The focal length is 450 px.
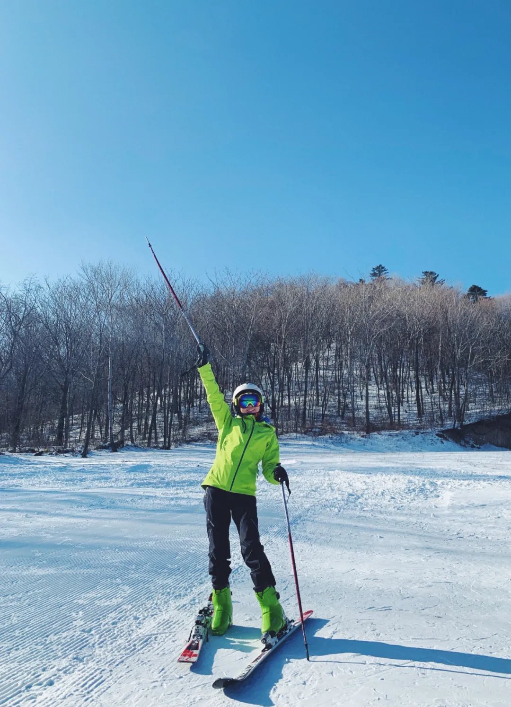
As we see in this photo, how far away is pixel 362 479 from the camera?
35.5 ft

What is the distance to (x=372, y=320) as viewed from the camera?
111ft

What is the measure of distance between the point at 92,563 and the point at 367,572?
9.89 feet

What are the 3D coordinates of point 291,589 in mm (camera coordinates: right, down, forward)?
(352, 2324, 4457)

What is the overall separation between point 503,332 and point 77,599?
42979mm

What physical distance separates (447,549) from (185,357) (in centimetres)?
2426

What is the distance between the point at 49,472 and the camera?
40.3 ft

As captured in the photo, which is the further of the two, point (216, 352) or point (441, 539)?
point (216, 352)

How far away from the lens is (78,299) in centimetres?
2875

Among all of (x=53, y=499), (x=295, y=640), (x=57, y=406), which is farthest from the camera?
(x=57, y=406)

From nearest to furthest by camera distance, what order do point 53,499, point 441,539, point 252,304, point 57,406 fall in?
1. point 441,539
2. point 53,499
3. point 252,304
4. point 57,406

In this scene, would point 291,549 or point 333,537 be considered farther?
point 333,537

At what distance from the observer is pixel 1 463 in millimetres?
14312

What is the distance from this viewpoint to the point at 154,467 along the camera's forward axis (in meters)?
13.4

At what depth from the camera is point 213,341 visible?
105ft

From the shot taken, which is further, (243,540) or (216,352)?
(216,352)

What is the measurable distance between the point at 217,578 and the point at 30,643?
55.0 inches

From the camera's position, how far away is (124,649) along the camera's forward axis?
326 cm

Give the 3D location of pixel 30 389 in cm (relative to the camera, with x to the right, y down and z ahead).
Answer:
(-1623, 261, 3262)

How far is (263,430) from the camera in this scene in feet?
12.7

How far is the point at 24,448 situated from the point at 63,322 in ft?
28.3

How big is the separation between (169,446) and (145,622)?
20.9 meters

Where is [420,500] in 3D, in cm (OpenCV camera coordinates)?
(323, 289, 887)
